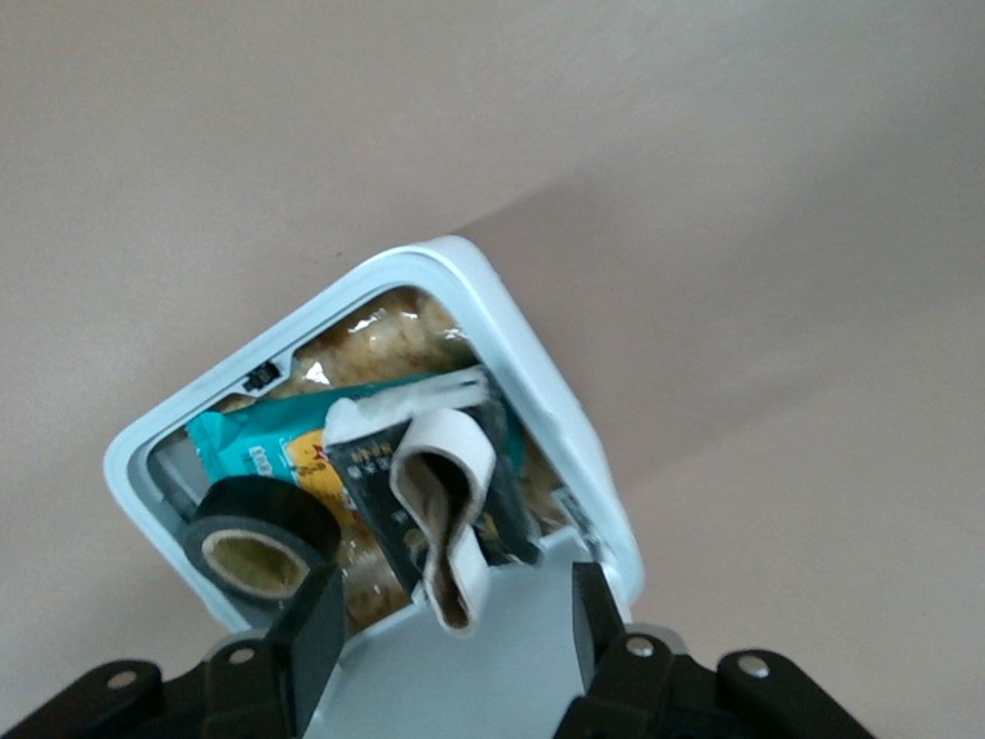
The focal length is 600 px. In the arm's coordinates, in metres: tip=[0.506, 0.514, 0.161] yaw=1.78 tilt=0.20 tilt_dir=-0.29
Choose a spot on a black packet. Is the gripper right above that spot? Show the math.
Black packet: at (371, 468)
Where the gripper would land: (462, 566)
Gap right in the picture ≈ -0.029 m
Gap up in the picture ≈ 0.024 m
Picture right, in the arm's axes = (cos(yaw), sin(yaw)) = (cos(1.78), sin(1.78)) = (-0.208, 0.978)
Picture up, in the arm's axes = (-sin(yaw), cos(yaw)) = (-0.978, -0.208)
Move = gap right * picture right + gap up * picture up = -0.029 * (-0.208, 0.978) + 0.024 * (-0.978, -0.208) = (-0.017, -0.033) m
New position = tip + move = (0.506, 0.514) + (-0.017, -0.033) = (0.489, 0.481) m
Length of the move = sqrt((-0.017)^2 + (-0.033)^2) = 0.037 m
Lined up (within 0.02 m)? 0.037 >= 0.02, so no
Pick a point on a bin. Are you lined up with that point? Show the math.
Bin: at (531, 393)
Where the gripper would land: (462, 566)
Gap right in the picture ≈ 0.020 m
Gap up in the picture ≈ 0.045 m
Picture right, in the arm's axes = (cos(yaw), sin(yaw)) = (cos(1.78), sin(1.78)) = (-0.208, 0.978)
Picture up, in the arm's axes = (-sin(yaw), cos(yaw)) = (-0.978, -0.208)
Move = gap right * picture right + gap up * picture up = 0.020 * (-0.208, 0.978) + 0.045 * (-0.978, -0.208) = (-0.048, 0.010) m
New position = tip + move = (0.506, 0.514) + (-0.048, 0.010) = (0.458, 0.524) m
Length of the move = sqrt((-0.048)^2 + 0.010^2) = 0.049 m
Lined up (within 0.02 m)? 0.049 >= 0.02, so no
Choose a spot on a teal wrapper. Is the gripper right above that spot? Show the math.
Teal wrapper: at (263, 441)
Where the gripper would land: (462, 566)
Gap right in the picture ≈ -0.071 m
Gap up in the picture ≈ 0.025 m
Picture right, in the arm's axes = (cos(yaw), sin(yaw)) = (cos(1.78), sin(1.78)) = (-0.208, 0.978)
Picture up, in the arm's axes = (-sin(yaw), cos(yaw)) = (-0.978, -0.208)
Move = gap right * picture right + gap up * picture up = -0.071 * (-0.208, 0.978) + 0.025 * (-0.978, -0.208) = (-0.010, -0.075) m
New position = tip + move = (0.506, 0.514) + (-0.010, -0.075) = (0.496, 0.439) m
Length of the move = sqrt((-0.010)^2 + (-0.075)^2) = 0.076 m
Lined up (within 0.02 m)? 0.076 >= 0.02, so no
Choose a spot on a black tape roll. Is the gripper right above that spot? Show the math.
Black tape roll: at (254, 547)
Where the gripper would land: (462, 566)
Gap right in the picture ≈ -0.079 m
Gap up in the picture ≈ -0.015 m, ignoring height (the point only appears above the landing spot because of the viewpoint)
Picture right, in the arm's axes = (cos(yaw), sin(yaw)) = (cos(1.78), sin(1.78)) = (-0.208, 0.978)
Picture up, in the arm's axes = (-sin(yaw), cos(yaw)) = (-0.978, -0.208)
Move = gap right * picture right + gap up * picture up = -0.079 * (-0.208, 0.978) + (-0.015) * (-0.978, -0.208) = (0.031, -0.074) m
New position = tip + move = (0.506, 0.514) + (0.031, -0.074) = (0.537, 0.440) m
Length of the move = sqrt(0.031^2 + (-0.074)^2) = 0.080 m
Lined up (within 0.02 m)? 0.080 >= 0.02, so no
